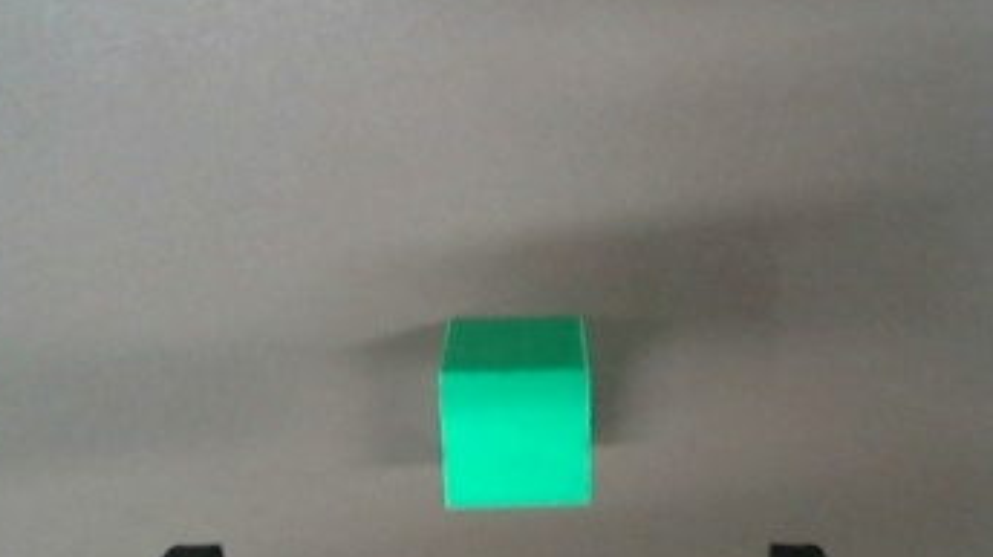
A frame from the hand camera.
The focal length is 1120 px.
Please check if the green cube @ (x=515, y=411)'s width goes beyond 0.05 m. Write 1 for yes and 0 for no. 0
